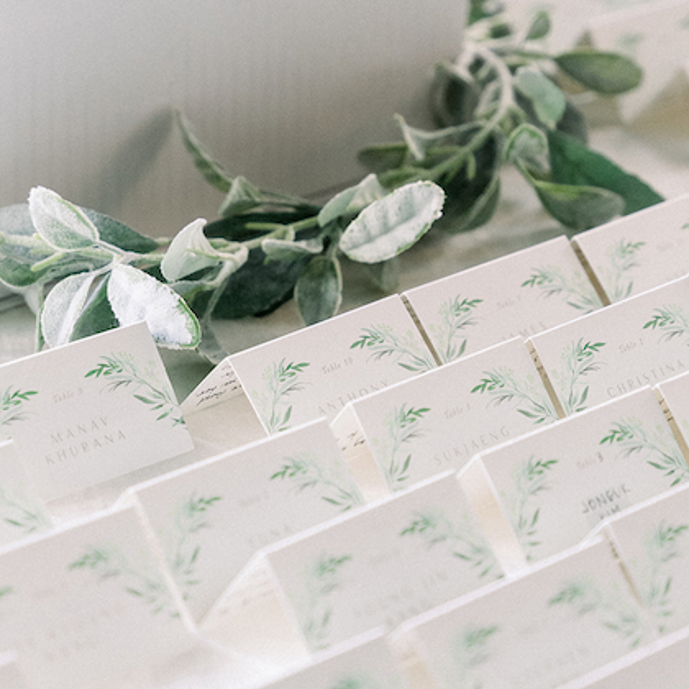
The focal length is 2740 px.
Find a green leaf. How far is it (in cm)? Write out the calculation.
Location: (392, 222)
Edge pixels: (345, 255), (440, 189)
Apparent size = √((440 - 345)² + (255 - 189)²) = 116 px
Actual size ≈ 4.9 cm
Distance from the camera = focal length × actual size / apparent size = 2740 × 4.9 / 116 = 115.7 cm
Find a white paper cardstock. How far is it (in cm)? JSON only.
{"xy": [66, 606], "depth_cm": 94.6}
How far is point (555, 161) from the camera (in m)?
1.297
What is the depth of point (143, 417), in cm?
108.5
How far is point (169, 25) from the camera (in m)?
1.231
